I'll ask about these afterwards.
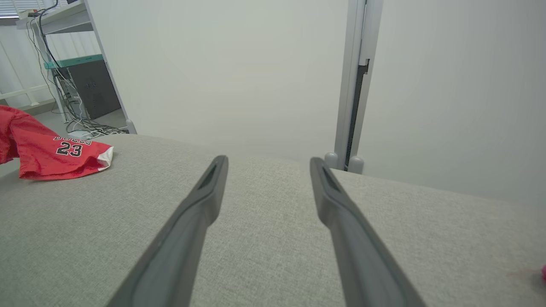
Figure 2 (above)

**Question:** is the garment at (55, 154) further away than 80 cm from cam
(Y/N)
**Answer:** N

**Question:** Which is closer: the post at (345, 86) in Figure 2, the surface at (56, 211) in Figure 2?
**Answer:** The surface at (56, 211) in Figure 2

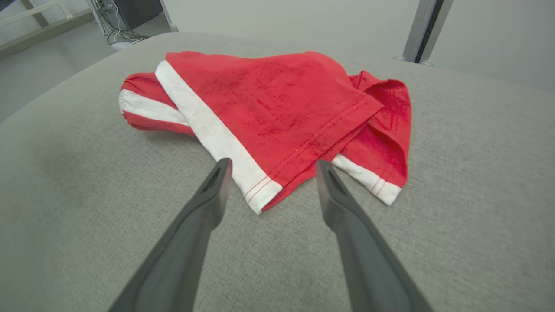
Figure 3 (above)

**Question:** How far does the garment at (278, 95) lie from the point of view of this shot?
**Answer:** 19.6 cm

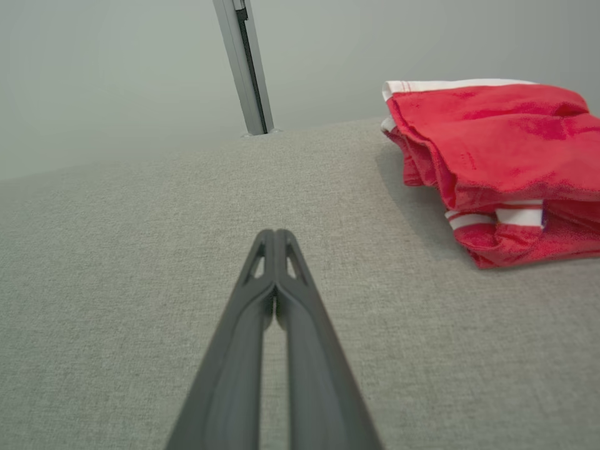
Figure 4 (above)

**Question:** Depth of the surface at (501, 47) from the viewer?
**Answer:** 58.7 cm

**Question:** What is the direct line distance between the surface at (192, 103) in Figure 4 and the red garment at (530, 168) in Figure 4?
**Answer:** 64.9 cm

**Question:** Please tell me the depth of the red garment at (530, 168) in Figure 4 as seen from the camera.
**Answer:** 18.0 cm

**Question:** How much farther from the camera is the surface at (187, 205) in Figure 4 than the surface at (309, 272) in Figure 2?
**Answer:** 10.9 cm

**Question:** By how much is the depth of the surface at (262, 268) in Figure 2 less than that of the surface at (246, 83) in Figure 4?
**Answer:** 45.0 cm

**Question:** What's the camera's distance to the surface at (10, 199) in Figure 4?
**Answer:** 38.0 cm

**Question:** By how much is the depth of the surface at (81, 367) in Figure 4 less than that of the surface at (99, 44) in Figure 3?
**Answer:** 153.0 cm

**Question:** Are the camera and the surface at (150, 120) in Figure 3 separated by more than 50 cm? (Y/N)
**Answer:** N

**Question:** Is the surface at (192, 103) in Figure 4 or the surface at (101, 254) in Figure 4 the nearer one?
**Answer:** The surface at (101, 254) in Figure 4

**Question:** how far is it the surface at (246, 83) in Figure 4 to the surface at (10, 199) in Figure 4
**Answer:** 46.5 cm

